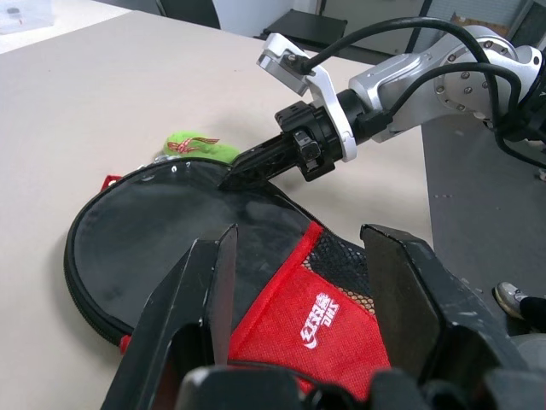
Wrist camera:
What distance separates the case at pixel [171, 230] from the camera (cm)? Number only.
25.7
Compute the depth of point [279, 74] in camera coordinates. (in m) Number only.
0.250
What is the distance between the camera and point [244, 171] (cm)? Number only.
28.1
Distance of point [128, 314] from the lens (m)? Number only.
0.202
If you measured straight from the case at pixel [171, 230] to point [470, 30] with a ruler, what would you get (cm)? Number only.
25.7
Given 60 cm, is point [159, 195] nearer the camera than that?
Yep
